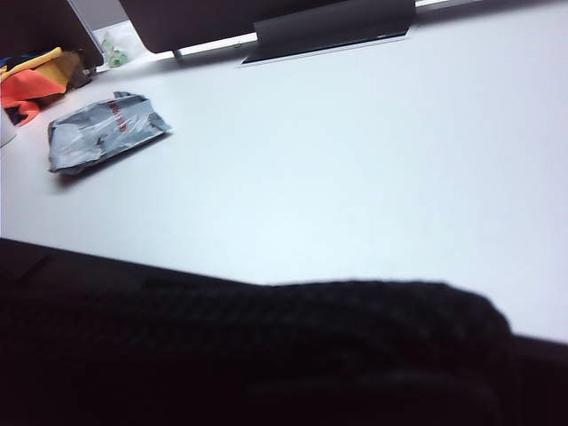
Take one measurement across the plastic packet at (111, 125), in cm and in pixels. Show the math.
True size ≈ 21.3 cm
Edge pixels: (49, 154), (152, 107)
Size in pixels = √((152 − 49)² + (154 − 107)²) = 113 px
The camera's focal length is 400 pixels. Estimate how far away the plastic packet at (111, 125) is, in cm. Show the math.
Depth = focal length × true size ÷ size in pixels = 400 × 21.3 ÷ 113 = 75.4 cm
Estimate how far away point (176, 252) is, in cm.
47.6
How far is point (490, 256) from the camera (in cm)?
33.3
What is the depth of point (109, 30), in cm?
148.3
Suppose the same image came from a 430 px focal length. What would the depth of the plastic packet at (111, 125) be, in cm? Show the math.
Depth = focal length × true size ÷ size in pixels = 430 × 21.3 ÷ 113 = 81.1 cm
